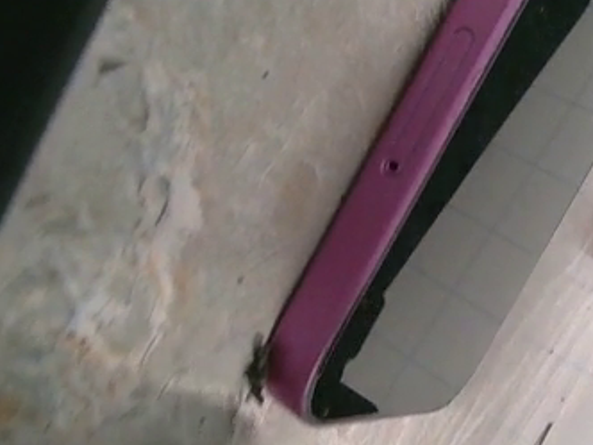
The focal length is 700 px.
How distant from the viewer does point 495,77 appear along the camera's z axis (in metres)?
0.09

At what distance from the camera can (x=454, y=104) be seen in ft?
0.27

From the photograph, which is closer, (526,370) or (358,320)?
(358,320)

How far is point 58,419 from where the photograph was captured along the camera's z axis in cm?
6.4

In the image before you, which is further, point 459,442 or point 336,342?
point 459,442

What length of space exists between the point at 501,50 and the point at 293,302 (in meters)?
0.04

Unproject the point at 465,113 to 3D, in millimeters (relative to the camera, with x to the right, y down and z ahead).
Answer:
(20, -13, 83)

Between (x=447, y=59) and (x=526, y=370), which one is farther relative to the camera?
(x=526, y=370)

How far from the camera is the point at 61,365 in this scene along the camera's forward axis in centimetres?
6.1

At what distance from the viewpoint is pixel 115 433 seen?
0.233 ft

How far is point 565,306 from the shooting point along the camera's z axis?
0.814ft

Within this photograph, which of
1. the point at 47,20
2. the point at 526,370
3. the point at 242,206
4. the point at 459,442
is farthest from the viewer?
the point at 526,370

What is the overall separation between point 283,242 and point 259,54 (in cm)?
2.3

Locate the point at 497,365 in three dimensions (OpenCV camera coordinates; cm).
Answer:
(5.9, 4.2, 19.8)

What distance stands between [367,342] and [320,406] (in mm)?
11

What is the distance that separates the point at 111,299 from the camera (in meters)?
0.06

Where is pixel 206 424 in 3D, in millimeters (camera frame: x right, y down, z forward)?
(-11, 24, 84)

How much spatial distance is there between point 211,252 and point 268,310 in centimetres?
1.6

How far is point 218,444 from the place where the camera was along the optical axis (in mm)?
89

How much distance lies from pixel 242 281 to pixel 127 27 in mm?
32

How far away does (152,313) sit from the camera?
6.8cm

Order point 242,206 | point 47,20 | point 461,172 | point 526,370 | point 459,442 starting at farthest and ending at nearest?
1. point 526,370
2. point 459,442
3. point 461,172
4. point 242,206
5. point 47,20
